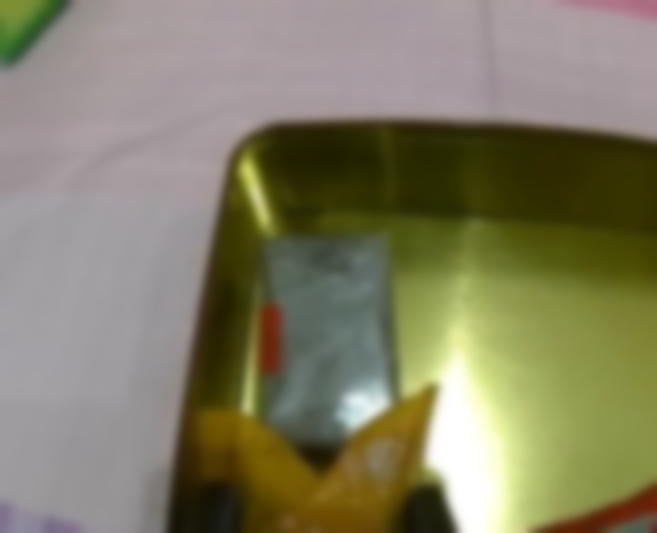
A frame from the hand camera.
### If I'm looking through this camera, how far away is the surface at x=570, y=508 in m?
about 0.146 m

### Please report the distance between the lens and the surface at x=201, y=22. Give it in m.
about 0.247 m

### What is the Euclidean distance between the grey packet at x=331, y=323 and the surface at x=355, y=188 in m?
about 0.047 m

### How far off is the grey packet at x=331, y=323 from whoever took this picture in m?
about 0.147 m

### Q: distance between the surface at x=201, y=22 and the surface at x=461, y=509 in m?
about 0.227 m

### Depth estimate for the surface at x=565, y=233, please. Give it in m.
about 0.183 m

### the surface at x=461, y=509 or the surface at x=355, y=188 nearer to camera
the surface at x=461, y=509

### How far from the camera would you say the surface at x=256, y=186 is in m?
about 0.160 m

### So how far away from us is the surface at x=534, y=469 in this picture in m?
about 0.152 m

